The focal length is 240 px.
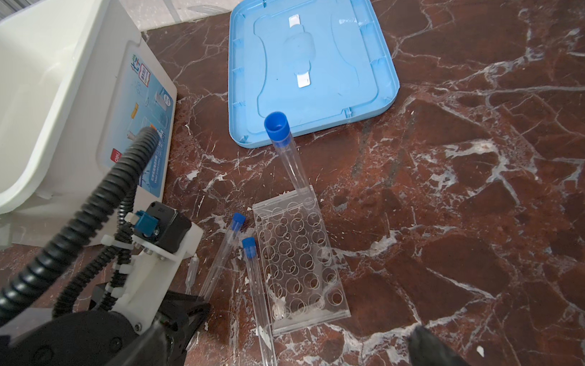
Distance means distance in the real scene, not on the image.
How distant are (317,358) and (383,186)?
190 mm

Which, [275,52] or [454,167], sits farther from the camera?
[275,52]

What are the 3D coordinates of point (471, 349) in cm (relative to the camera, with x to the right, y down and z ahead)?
(16.0, 13.9, 21.4)

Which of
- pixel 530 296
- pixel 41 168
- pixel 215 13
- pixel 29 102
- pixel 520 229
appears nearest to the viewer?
pixel 41 168

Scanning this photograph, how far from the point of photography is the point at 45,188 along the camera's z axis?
20.6 centimetres

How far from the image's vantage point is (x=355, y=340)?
0.774 feet

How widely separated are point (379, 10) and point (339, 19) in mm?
66

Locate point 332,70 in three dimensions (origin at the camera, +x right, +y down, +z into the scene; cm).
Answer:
(6.1, -16.0, 38.5)

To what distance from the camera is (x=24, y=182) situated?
0.621 feet

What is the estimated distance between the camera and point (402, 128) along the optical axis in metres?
0.32

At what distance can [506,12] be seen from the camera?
0.36m

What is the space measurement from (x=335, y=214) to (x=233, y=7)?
529 millimetres

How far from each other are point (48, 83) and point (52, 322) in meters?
0.49

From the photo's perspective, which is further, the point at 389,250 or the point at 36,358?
the point at 389,250

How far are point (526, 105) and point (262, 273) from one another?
1.175 ft

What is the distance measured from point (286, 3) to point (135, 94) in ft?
1.06

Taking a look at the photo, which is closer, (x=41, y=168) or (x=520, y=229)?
(x=41, y=168)

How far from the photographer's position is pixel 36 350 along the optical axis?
0.09m

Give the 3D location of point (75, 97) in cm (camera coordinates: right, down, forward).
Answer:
(-22.1, -8.0, 24.3)

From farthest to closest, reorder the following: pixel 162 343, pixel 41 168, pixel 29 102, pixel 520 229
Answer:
pixel 29 102 > pixel 520 229 > pixel 41 168 > pixel 162 343

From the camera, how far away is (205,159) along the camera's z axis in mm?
384

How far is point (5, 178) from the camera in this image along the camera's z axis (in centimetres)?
32.9

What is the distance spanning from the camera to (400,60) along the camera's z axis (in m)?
0.37
